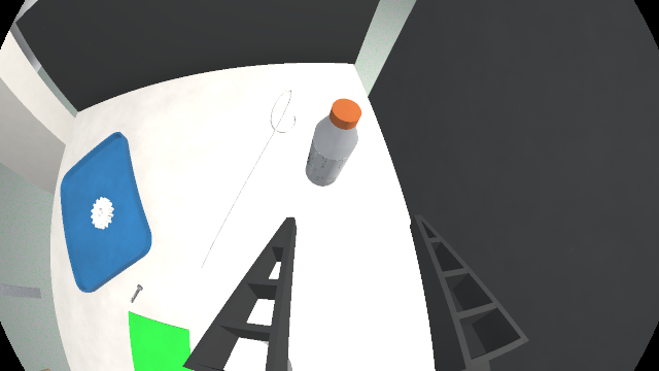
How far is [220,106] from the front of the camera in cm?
34.3

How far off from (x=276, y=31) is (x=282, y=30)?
0.47 inches

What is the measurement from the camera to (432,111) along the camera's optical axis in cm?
35.8

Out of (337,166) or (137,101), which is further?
(137,101)

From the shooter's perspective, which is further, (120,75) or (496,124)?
(120,75)

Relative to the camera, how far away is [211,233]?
271 mm

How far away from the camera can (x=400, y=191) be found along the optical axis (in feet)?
1.157

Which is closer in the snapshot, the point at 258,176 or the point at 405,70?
the point at 258,176

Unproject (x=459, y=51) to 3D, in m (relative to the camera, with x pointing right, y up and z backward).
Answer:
(0.204, 0.211, -0.261)

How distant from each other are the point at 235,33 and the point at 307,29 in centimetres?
13.7

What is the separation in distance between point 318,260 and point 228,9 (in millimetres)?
430

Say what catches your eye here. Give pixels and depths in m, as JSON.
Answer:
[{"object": "gear", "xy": [100, 210], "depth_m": 0.224}, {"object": "tile", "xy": [158, 344], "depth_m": 0.188}, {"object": "bottle", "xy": [333, 142], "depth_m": 0.227}, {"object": "tray", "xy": [124, 224], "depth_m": 0.236}, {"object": "bowl", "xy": [250, 357], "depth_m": 0.217}, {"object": "bolt", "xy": [136, 293], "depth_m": 0.204}]

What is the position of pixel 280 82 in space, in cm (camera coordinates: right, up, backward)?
(-9.4, 19.6, -38.6)

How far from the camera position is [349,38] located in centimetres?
39.1

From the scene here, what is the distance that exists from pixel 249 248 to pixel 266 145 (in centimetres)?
15.6

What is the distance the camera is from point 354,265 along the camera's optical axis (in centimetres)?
29.6

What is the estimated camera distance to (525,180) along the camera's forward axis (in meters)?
0.203

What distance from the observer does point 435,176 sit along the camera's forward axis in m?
0.384
